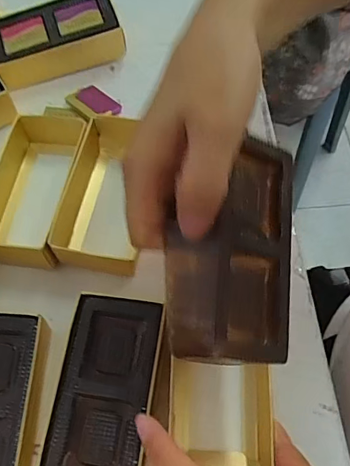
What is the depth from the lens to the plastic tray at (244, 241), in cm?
20.6
